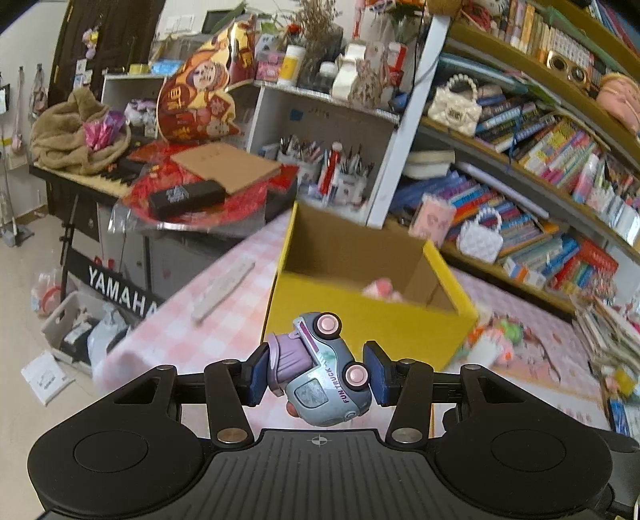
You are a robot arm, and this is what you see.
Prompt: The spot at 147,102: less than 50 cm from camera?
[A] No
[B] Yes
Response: [A]

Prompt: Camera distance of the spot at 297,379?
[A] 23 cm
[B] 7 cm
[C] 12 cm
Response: [C]

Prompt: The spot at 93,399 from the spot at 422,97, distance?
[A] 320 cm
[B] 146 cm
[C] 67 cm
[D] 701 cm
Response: [B]

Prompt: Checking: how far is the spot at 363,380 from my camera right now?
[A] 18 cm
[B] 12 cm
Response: [B]

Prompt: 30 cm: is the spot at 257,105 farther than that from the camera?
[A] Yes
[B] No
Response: [A]

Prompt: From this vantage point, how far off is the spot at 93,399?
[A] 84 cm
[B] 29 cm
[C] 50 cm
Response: [A]

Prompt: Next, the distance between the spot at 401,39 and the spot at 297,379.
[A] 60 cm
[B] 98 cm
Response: [B]

